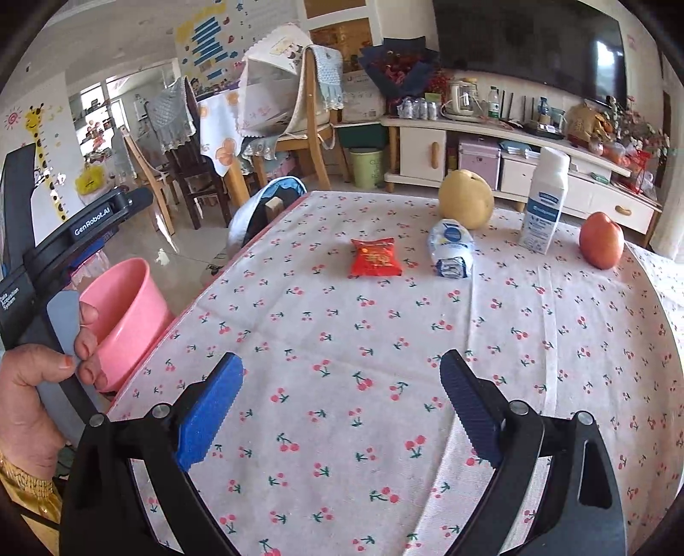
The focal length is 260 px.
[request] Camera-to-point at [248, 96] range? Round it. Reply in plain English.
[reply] 39 in.
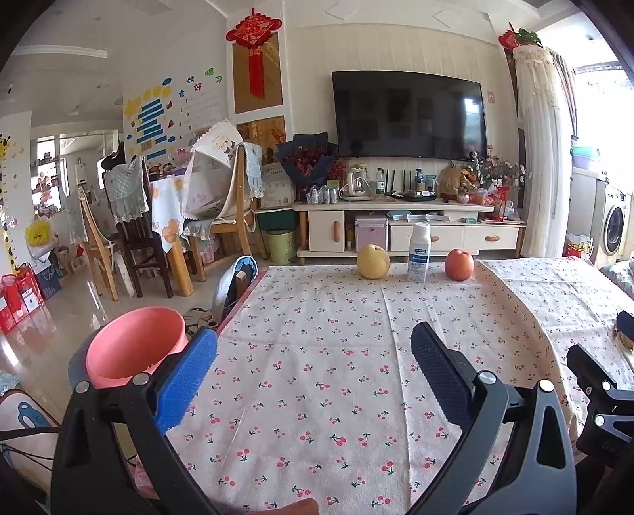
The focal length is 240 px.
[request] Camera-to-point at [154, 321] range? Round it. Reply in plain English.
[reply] 16 in.
